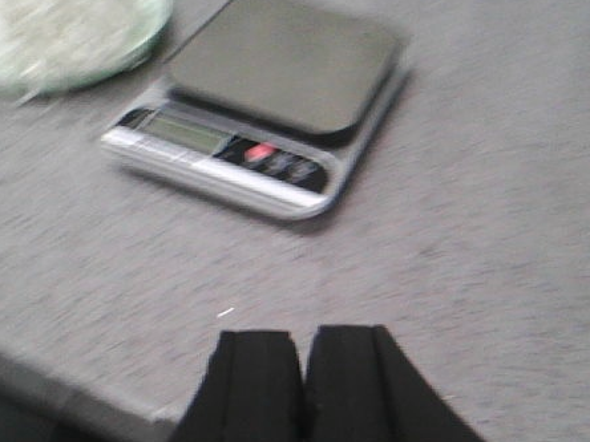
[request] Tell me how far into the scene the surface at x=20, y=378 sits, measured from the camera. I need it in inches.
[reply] ~12.9 inches
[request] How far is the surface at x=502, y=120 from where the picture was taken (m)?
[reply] ~0.472 meters
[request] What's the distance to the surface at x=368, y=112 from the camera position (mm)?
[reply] ~425 millimeters
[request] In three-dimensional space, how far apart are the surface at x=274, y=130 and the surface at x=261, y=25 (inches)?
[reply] ~4.1 inches
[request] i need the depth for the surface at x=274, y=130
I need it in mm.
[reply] ~404 millimeters
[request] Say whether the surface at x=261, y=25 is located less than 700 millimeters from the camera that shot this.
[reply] yep
